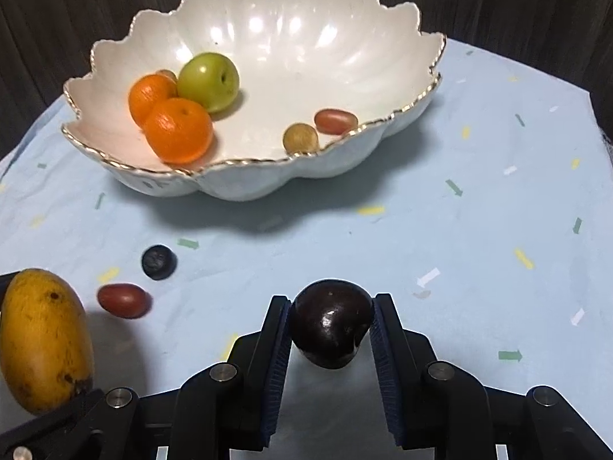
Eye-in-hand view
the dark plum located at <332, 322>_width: 25 mm.
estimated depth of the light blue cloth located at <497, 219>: 206 mm.
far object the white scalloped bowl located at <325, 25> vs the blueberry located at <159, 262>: The white scalloped bowl.
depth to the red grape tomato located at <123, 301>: 163 mm.
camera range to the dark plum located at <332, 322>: 104 mm.
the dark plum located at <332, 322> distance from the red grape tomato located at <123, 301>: 127 mm.
